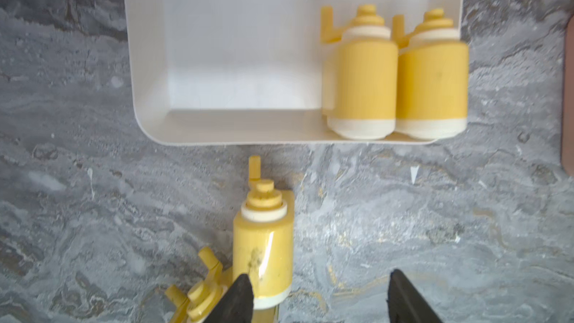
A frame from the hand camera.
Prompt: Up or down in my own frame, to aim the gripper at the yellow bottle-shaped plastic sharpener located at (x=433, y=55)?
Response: up

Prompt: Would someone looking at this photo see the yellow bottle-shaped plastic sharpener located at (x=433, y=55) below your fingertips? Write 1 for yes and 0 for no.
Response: 0

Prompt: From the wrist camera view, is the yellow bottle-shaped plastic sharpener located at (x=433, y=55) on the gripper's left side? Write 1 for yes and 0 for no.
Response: 0

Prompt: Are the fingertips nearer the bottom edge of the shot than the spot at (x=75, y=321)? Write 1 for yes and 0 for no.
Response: 0

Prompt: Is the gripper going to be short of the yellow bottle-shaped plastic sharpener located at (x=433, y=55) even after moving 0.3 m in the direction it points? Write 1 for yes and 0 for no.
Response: 0

